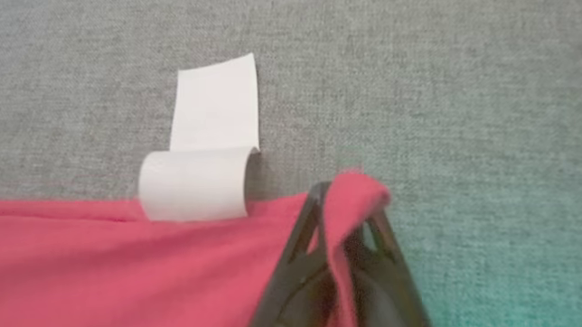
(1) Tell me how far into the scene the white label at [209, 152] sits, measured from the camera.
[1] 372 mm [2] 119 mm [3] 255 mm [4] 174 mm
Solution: 2
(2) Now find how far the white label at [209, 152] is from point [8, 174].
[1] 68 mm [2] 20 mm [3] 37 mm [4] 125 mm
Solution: 1
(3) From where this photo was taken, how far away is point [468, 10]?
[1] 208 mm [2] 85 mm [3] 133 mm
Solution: 3
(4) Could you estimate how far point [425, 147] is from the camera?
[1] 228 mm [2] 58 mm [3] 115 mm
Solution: 3
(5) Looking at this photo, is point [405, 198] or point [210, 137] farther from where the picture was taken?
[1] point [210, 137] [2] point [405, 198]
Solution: 1
